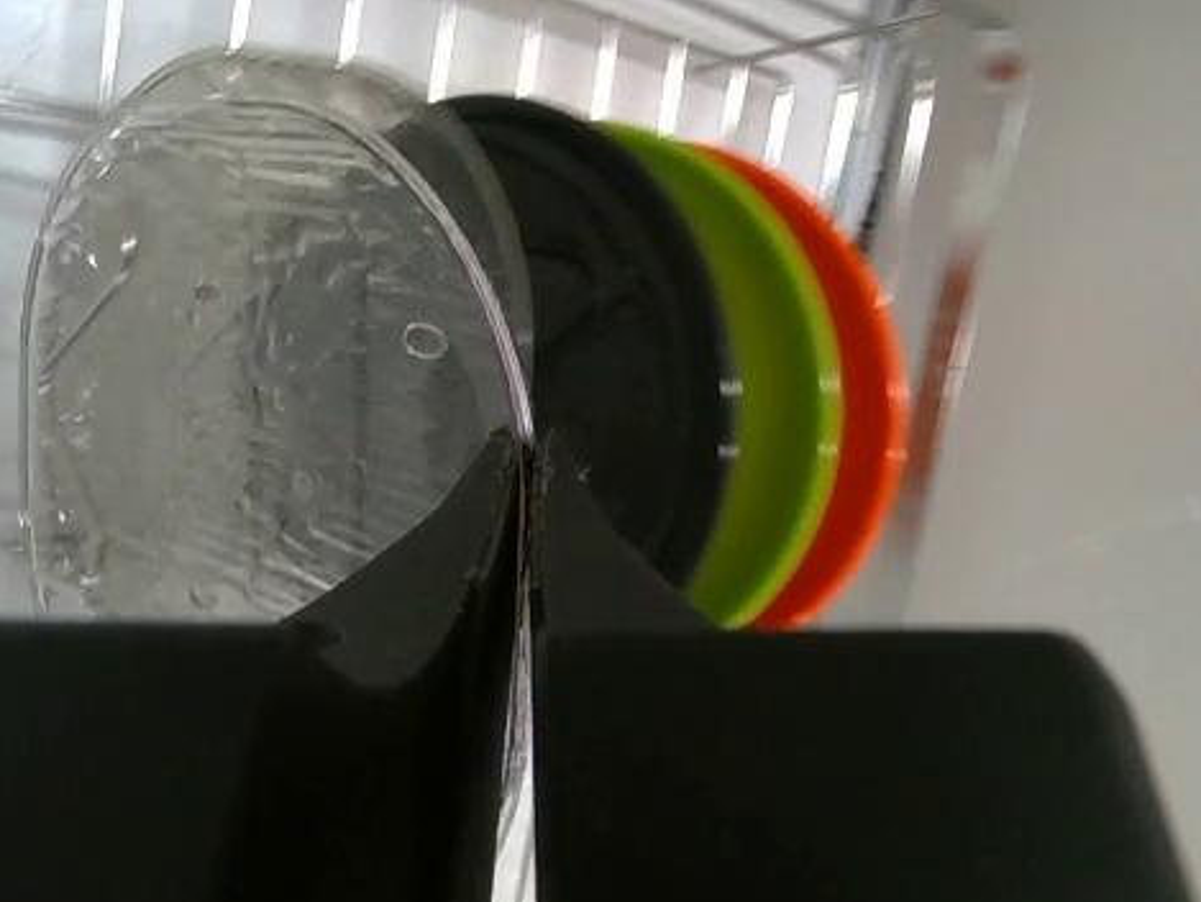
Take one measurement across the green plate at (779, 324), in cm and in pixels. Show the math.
Physical size ≈ 10.8 cm
Edge pixels: (704, 155), (783, 583)
Size in the image = √((783 − 704)² + (583 − 155)²) = 435 px
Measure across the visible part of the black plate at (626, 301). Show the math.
Physical size ≈ 11.1 cm
Edge pixels: (555, 109), (688, 574)
Size in the image = √((688 − 555)² + (574 − 109)²) = 484 px
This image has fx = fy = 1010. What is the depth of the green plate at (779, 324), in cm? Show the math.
Depth = focal length × physical size / size in the image = 1010 × 10.8 / 435 = 25.1 cm
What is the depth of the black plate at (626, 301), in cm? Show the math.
Depth = focal length × physical size / size in the image = 1010 × 11.1 / 484 = 23.2 cm
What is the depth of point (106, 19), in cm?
25.7
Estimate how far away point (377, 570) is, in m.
0.092
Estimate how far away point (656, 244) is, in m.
0.224
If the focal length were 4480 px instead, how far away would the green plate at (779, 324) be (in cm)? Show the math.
Depth = focal length × physical size / size in the image = 4480 × 10.8 / 435 = 111.2 cm
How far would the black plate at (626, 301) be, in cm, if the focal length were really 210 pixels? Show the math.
Depth = focal length × physical size / size in the image = 210 × 11.1 / 484 = 4.8 cm
